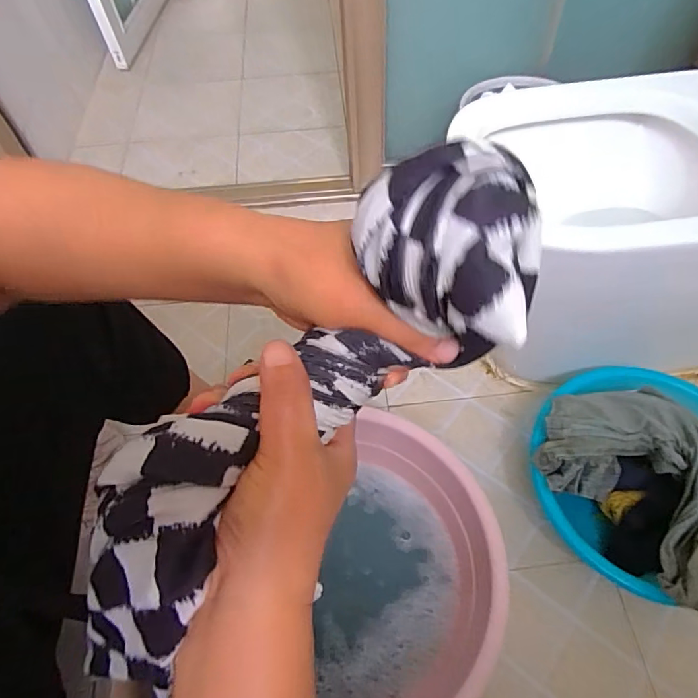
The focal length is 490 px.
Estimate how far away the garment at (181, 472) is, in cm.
22.5
